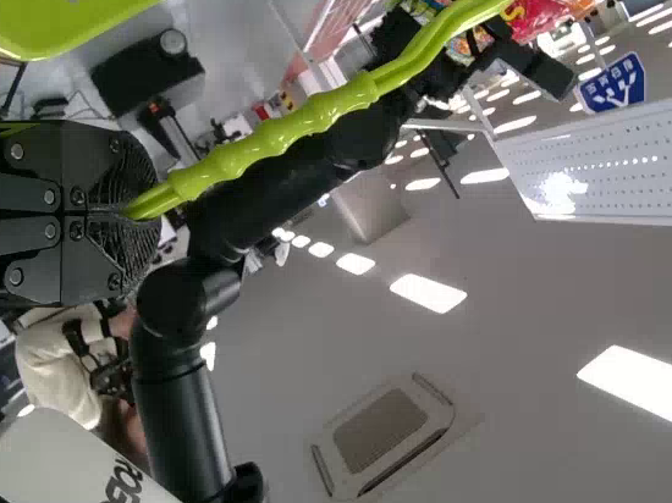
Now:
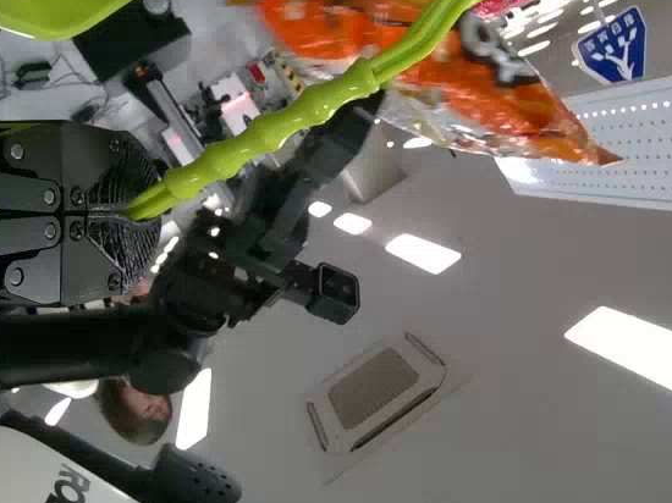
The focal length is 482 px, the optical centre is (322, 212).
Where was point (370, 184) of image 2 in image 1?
[374, 225]
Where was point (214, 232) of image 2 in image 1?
moved
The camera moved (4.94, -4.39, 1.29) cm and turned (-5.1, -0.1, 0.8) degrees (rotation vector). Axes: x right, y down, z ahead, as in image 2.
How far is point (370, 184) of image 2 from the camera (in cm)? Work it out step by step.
Match in image 1: (374, 225)
Lens distortion: small
Corrected for the turn = (374, 225) rotated by (5.1, 0.1, -0.8) degrees = (375, 181)
Parallax in x = 375 - 370 = 5 px, too small to triangulate
Depth by eye ≈ 635.5 cm
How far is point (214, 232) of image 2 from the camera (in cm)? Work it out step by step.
Match in image 1: it moved, so can't triangulate
Depth by eye ≈ 34.6 cm
